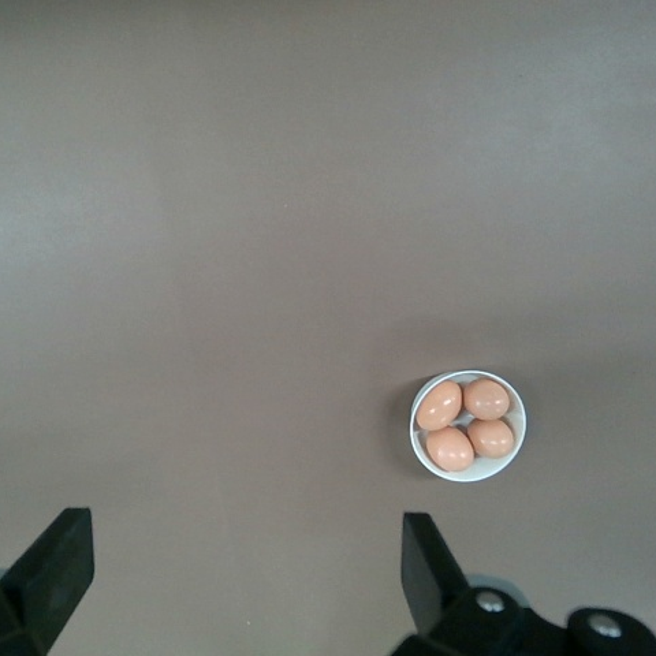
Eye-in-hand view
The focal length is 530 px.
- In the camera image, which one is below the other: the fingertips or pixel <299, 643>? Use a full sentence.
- In the camera image, pixel <299, 643> is below the fingertips.
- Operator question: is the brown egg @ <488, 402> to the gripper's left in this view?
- No.
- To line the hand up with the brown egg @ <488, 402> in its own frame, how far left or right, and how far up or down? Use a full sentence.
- The in-plane displacement from the gripper axis to the brown egg @ <488, 402> amounts to 21.7 cm to the right and 5.5 cm down.
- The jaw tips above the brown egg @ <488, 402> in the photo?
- No.
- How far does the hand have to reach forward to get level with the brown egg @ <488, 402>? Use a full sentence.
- Only counting the approach direction, the brown egg @ <488, 402> is forward of the fingertip plane by 36.0 cm.
